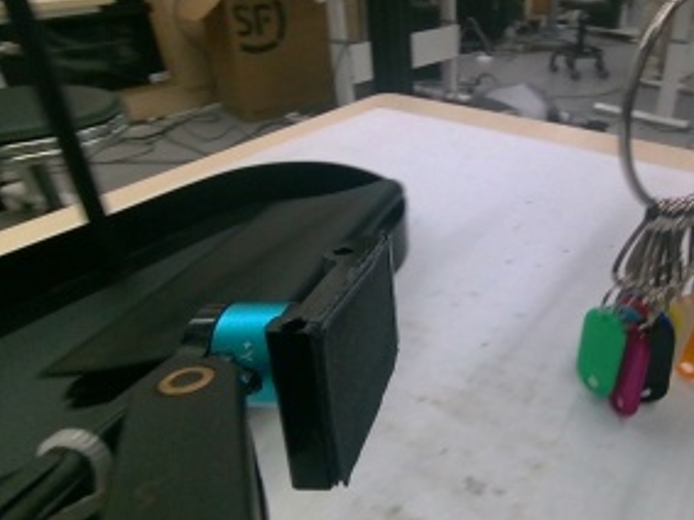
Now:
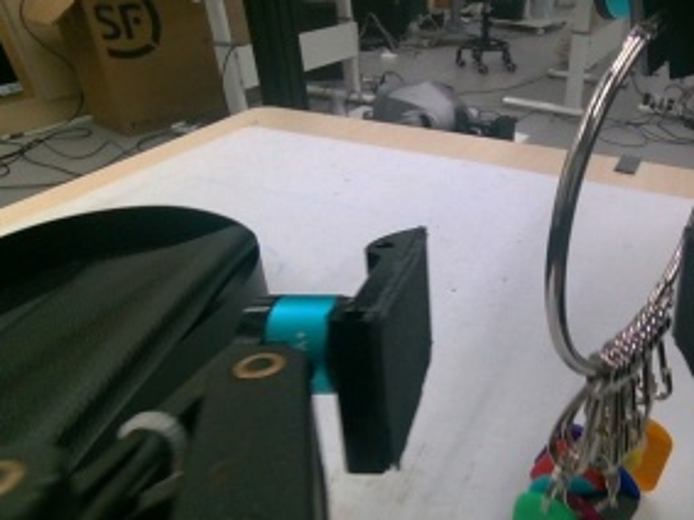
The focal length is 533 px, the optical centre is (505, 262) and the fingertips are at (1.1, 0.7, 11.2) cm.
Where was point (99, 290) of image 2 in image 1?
[273, 229]
